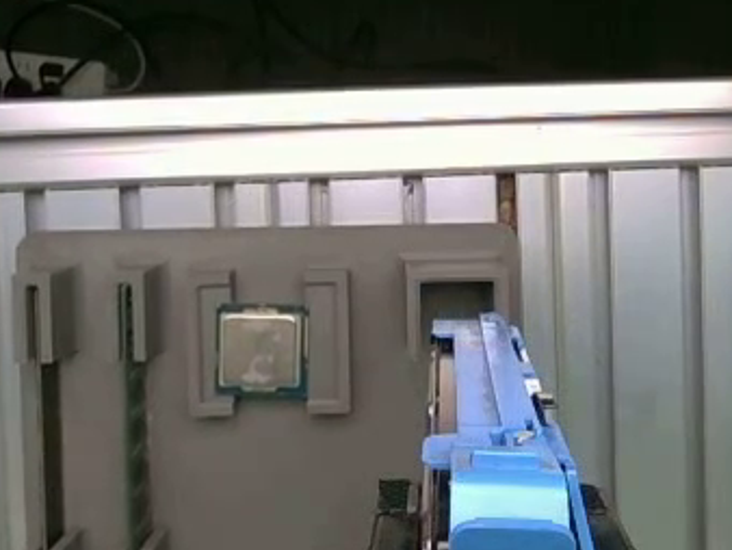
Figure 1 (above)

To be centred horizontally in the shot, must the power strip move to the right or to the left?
right

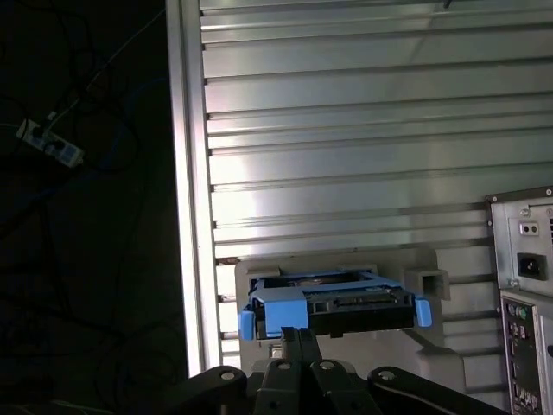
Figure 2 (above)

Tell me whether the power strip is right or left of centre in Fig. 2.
left

